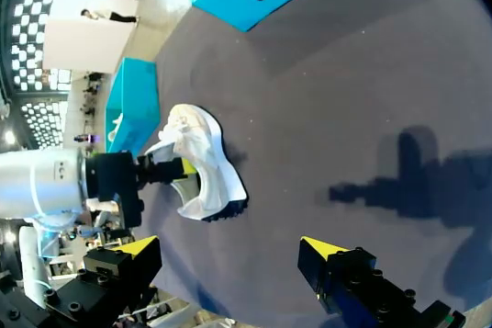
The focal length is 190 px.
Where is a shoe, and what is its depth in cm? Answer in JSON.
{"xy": [210, 160], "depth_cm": 36.2}
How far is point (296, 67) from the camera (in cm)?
27.3
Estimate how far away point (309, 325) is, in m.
0.261
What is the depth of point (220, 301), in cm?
44.5
